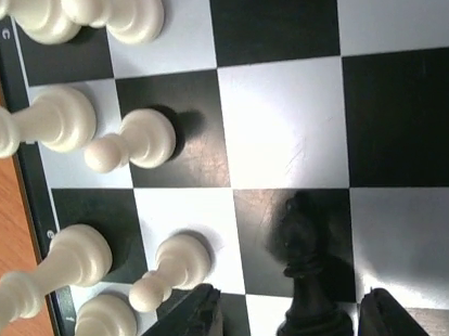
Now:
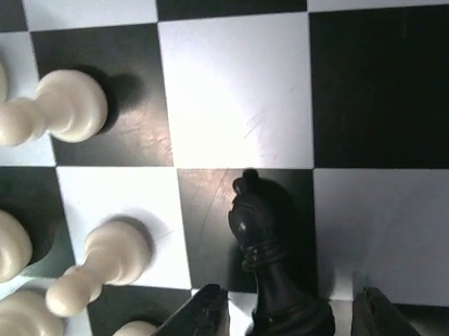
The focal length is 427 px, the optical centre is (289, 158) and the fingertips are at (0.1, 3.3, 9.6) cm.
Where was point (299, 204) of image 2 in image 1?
[339, 221]
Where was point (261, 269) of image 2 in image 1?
[298, 278]
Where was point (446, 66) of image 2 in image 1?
out of view
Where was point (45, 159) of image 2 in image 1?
[124, 182]
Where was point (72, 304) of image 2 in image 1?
[150, 303]
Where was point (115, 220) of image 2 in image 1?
[181, 233]
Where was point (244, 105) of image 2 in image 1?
[289, 135]
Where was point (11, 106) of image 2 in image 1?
[105, 141]
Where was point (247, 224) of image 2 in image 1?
[293, 237]
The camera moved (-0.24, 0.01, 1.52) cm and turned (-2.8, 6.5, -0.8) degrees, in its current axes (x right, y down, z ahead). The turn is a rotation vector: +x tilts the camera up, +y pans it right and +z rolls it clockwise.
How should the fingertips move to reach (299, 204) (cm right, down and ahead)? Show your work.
In image 1: (339, 221)
Lens distortion: small
Without the rotation = (339, 221) rotated by (2.8, -6.5, 0.8) degrees = (289, 200)
Parallax in x = 289 - 299 = -10 px
Pixels from centre = 289 - 289 = 0 px
Depth = (focal length * move right - pixels from centre * move ahead) / parallax = (427 * (-0.24) - 0 * 1.52) / (-10) = (-102.48 - 0) / (-10) = -102.48 / (-10) = 10.2 cm
Right of the camera = (x - centre x) * depth / focal length = (299 - 289) * 10.2 / 427 = 0.2 cm
Down from the camera = (y - centre y) * depth / focal length = (204 - 158) * 10.2 / 427 = 1.1 cm
From the fingertips = (right, down, depth) - fingertips = (0.2, 1.1, 10.2) - (0.1, 3.3, 9.6) = (0.1, -2.2, 0.6) cm
Between the fingers? no
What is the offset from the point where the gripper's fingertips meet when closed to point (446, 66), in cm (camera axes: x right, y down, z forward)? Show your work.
In image 1: out of view, so can't triangulate
Depth by eye ~ 8.0 cm
Right of the camera = (x - centre x) * depth / focal length = (446 - 289) * 8.0 / 427 = 2.9 cm
Down from the camera = (y - centre y) * depth / focal length = (66 - 158) * 8.0 / 427 = -1.7 cm
From the fingertips = (right, down, depth) - fingertips = (2.9, -1.7, 8.0) - (0.1, 3.3, 9.6) = (2.8, -5.0, -1.6) cm
Between the fingers? no
